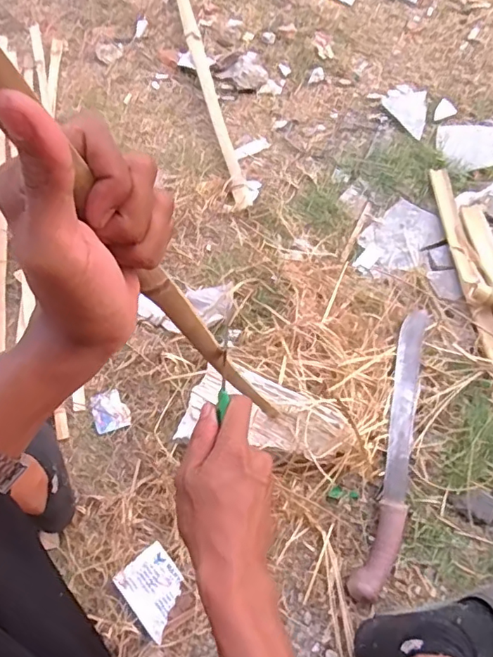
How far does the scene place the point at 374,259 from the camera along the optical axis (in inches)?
34.81

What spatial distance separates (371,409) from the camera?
2.350 feet

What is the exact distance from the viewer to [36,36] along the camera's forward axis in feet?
3.463

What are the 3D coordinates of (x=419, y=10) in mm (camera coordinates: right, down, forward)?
(365, -674, 1167)

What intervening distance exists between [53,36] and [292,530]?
3.478ft

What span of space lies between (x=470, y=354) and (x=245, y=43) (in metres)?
0.772

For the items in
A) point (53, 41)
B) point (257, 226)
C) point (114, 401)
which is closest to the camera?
point (114, 401)

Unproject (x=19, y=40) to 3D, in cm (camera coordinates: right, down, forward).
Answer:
(-45.8, -57.8, 105.8)

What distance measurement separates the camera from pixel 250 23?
1.134 meters

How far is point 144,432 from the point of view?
2.401ft

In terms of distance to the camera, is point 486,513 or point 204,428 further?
point 486,513

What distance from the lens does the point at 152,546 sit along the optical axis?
653 millimetres

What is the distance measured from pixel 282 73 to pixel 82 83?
39.8cm

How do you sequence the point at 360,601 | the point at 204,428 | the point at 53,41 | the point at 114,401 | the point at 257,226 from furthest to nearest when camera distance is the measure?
the point at 53,41
the point at 257,226
the point at 114,401
the point at 360,601
the point at 204,428

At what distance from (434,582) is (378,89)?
875mm

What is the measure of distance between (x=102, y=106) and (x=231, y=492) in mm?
891

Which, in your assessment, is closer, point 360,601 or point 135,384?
point 360,601

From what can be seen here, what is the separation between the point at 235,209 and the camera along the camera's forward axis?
912 mm

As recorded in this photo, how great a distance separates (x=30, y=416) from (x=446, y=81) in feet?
3.581

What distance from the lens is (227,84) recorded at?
1056mm

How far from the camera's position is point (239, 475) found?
14.16 inches

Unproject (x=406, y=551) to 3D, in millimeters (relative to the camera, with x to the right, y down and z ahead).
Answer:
(207, 289, 675)
